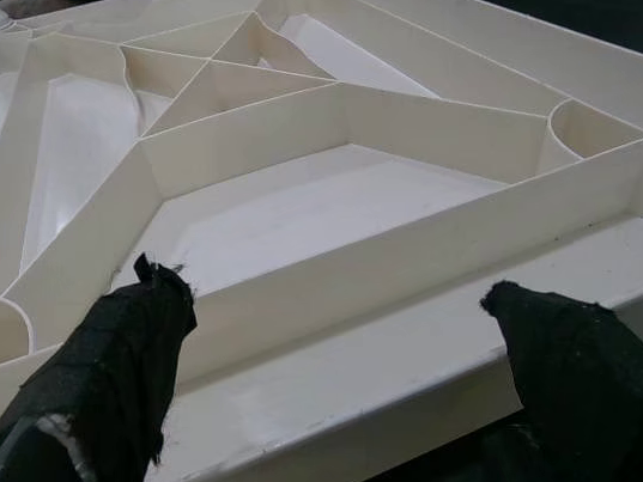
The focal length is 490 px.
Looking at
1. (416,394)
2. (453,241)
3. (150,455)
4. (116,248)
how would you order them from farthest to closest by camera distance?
1. (116,248)
2. (453,241)
3. (416,394)
4. (150,455)

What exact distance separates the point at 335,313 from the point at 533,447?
0.233ft

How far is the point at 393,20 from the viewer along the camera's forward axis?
0.298m

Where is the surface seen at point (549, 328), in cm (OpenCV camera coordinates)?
(3.8, 1.5, 8.3)

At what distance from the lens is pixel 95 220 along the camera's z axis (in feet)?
0.613

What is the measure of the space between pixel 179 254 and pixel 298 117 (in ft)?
0.280

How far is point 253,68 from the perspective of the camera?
26.1 centimetres

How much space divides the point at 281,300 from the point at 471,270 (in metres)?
0.064

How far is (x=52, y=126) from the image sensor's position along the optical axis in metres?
0.297

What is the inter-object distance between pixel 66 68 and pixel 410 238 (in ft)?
1.070

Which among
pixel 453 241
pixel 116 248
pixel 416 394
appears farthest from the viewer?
pixel 116 248

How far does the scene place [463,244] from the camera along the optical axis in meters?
0.152

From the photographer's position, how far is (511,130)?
189 mm

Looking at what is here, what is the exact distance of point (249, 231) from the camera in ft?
0.677

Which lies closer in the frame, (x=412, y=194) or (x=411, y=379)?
(x=411, y=379)

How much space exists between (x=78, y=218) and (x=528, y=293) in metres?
0.154

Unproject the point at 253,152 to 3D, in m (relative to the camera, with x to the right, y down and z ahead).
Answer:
(-0.033, -0.043, 0.234)

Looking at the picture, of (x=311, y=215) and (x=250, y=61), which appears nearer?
(x=311, y=215)

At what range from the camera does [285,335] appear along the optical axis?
14.6cm

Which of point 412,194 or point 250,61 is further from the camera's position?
point 250,61

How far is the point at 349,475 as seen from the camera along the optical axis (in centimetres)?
12.3

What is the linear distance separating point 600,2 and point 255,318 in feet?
1.189

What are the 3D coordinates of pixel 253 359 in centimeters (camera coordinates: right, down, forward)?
(-2.0, 3.5, 14.4)
